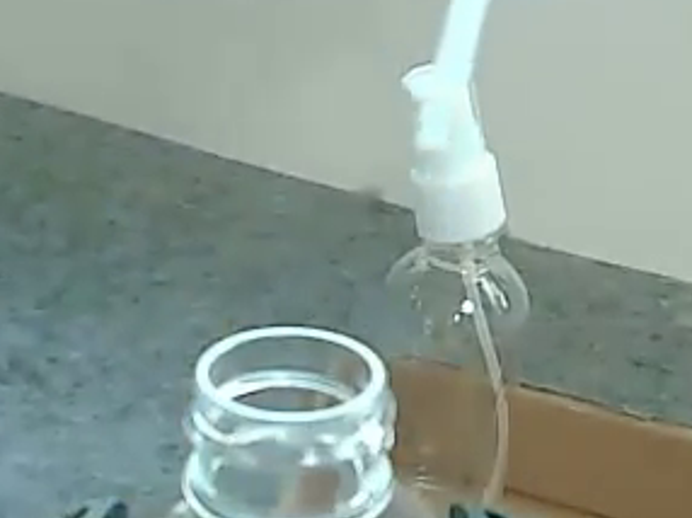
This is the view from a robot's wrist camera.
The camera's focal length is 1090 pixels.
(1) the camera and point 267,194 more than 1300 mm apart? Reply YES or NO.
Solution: NO.
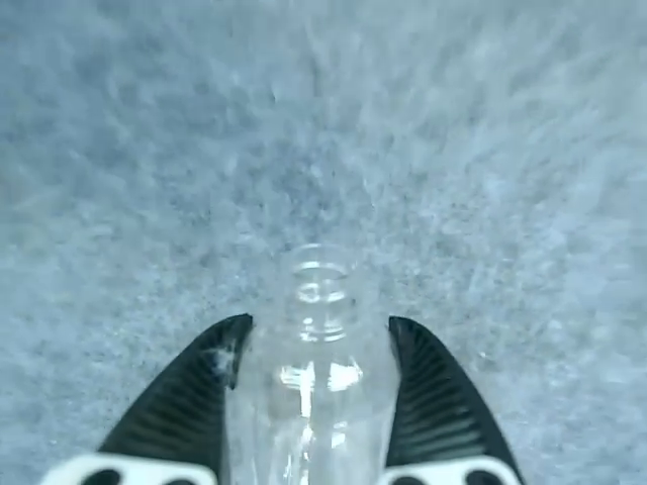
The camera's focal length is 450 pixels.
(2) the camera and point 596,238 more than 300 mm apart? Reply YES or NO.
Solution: NO.
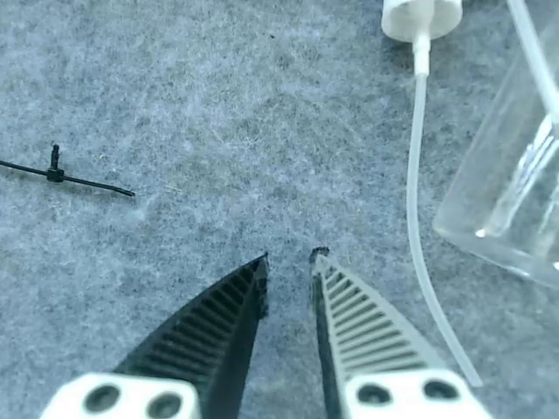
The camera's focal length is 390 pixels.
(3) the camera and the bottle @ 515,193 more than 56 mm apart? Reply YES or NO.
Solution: YES.
